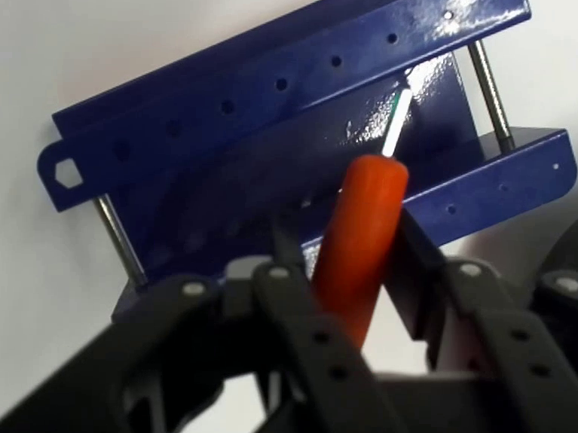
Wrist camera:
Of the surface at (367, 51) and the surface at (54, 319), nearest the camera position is the surface at (367, 51).
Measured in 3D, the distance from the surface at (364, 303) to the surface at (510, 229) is 7.6 inches.
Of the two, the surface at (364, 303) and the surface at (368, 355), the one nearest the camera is the surface at (364, 303).
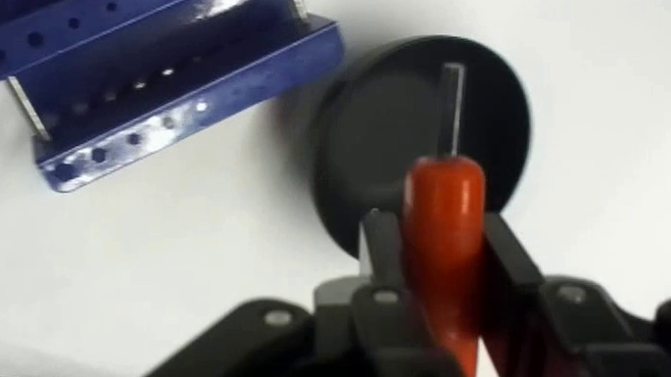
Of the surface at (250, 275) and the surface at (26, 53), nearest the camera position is the surface at (26, 53).
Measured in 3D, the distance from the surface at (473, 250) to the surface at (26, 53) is 13.5 inches.
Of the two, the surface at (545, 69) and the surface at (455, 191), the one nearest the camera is the surface at (455, 191).
